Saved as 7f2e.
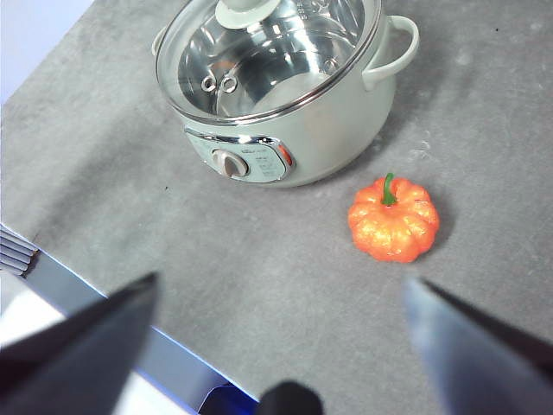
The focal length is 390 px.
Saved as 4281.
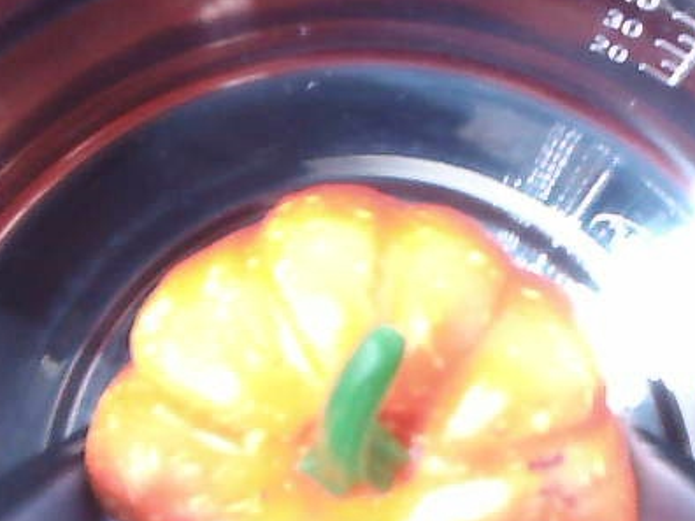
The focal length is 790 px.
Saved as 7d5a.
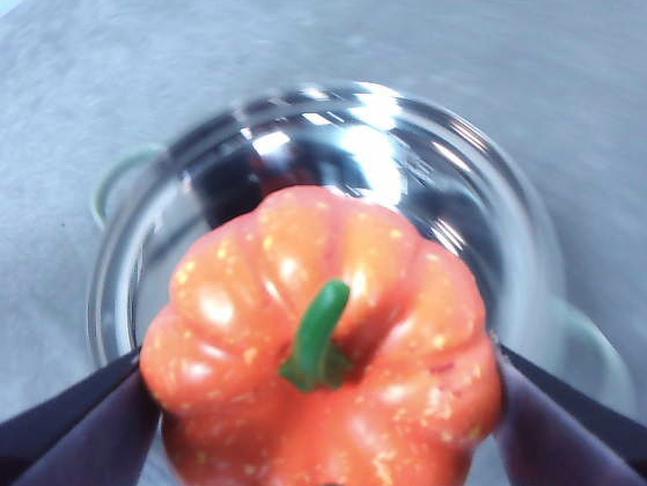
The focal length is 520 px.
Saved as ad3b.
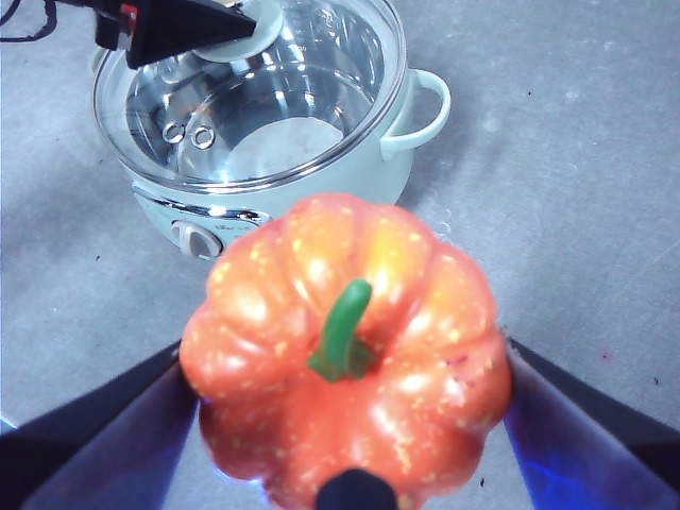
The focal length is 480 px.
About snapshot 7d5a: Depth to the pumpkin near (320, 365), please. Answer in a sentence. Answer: The camera is separated from the pumpkin near (320, 365) by 95 millimetres.
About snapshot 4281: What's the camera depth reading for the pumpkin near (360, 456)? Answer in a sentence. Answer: From where the picture was taken, the pumpkin near (360, 456) is about 95 millimetres away.
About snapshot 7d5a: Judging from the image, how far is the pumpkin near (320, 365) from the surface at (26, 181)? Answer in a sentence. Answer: The distance separating the pumpkin near (320, 365) and the surface at (26, 181) is roughly 516 millimetres.
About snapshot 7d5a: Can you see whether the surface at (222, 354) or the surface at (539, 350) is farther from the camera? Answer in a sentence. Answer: Looking at the surface at (222, 354) and the surface at (539, 350), the one further back is the surface at (539, 350).
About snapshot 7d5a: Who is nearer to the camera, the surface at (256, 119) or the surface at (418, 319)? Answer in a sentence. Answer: From the camera's viewpoint, the closer of the surface at (256, 119) and the surface at (418, 319) is the surface at (418, 319).
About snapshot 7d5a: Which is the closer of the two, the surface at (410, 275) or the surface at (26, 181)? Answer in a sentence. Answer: In the comparison between the surface at (410, 275) and the surface at (26, 181), the closer to the camera is the surface at (410, 275).
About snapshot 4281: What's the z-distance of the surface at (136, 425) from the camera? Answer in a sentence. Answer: The camera sees the surface at (136, 425) at a depth of 106 millimetres.
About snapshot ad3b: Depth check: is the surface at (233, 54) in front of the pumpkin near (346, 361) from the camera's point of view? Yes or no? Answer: no
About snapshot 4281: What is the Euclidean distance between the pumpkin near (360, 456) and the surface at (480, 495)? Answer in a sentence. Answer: A straight line from the pumpkin near (360, 456) to the surface at (480, 495) would be 18 millimetres long.
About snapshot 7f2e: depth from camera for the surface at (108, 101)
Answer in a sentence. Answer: The camera is separated from the surface at (108, 101) by 656 millimetres.
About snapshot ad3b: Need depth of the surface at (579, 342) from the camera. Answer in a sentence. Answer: Looking through the camera, the surface at (579, 342) is about 377 millimetres away.
